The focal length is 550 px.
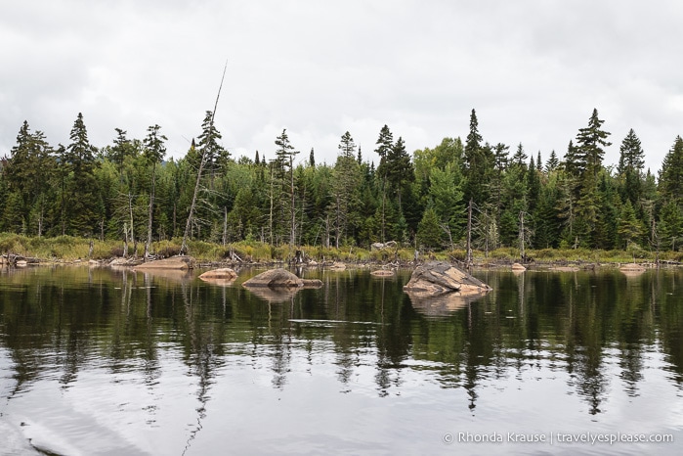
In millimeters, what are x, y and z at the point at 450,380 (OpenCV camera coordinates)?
(2158, 2996, 10906)

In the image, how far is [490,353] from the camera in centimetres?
1363

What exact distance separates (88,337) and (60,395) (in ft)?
19.0

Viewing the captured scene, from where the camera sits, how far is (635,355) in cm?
1355

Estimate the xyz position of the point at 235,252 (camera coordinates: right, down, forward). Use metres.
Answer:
(-12.30, 2.91, 64.50)

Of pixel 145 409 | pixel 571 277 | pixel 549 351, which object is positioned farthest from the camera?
pixel 571 277

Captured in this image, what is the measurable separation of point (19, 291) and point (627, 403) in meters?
27.0

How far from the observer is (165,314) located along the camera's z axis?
1958cm

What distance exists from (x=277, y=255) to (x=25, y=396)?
59.8 m

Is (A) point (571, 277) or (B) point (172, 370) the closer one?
(B) point (172, 370)

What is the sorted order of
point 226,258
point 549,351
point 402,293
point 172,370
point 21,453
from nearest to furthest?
1. point 21,453
2. point 172,370
3. point 549,351
4. point 402,293
5. point 226,258

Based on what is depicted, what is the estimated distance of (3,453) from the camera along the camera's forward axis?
22.9ft

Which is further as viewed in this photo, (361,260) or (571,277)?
(361,260)

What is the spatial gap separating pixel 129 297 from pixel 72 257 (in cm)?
4433

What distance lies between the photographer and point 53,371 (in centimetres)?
1095

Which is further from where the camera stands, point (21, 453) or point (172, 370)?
point (172, 370)

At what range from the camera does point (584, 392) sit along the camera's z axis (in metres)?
10.2

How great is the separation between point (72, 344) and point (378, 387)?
26.4 feet

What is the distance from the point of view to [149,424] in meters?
8.12

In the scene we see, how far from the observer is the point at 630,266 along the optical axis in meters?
69.0

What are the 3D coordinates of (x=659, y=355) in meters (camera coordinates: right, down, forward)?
(7.82, 3.14, 13.62)

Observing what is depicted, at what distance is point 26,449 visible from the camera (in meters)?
7.13

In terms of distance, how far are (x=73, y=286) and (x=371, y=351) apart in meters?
22.9
